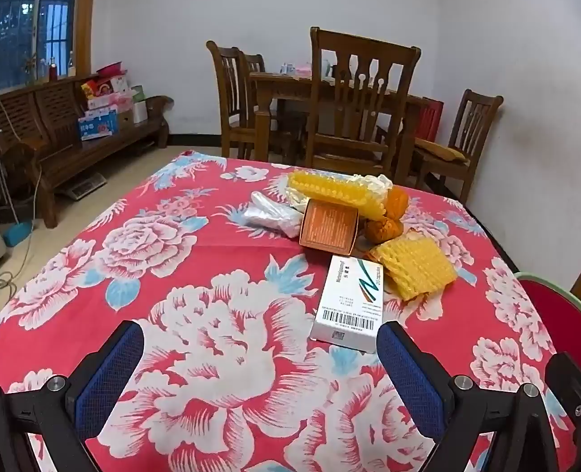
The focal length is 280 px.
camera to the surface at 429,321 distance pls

21.9 cm.

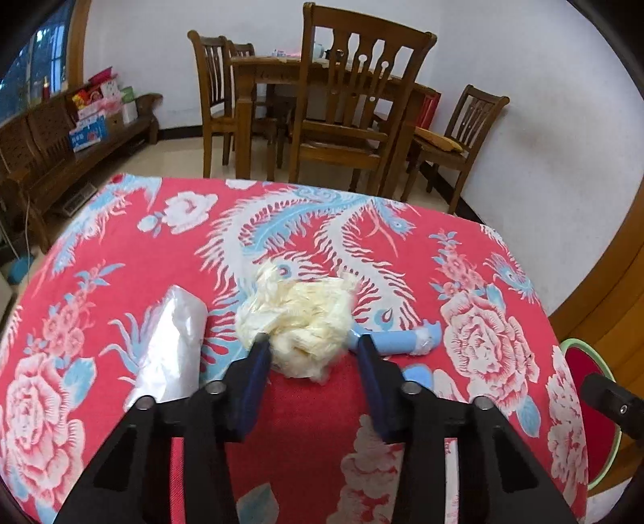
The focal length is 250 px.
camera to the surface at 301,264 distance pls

19.1 cm.

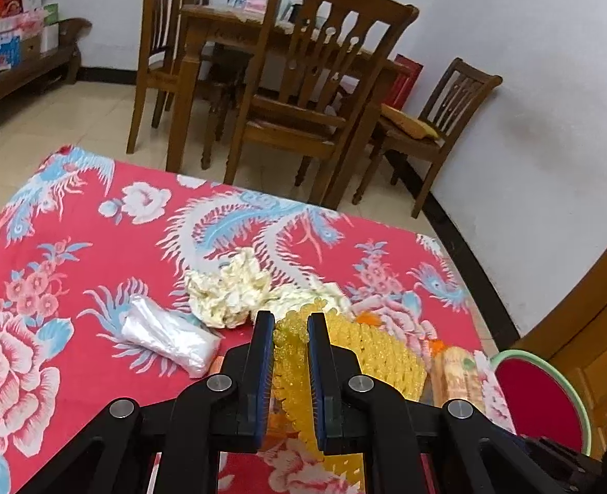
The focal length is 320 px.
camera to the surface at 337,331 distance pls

13.0 cm.

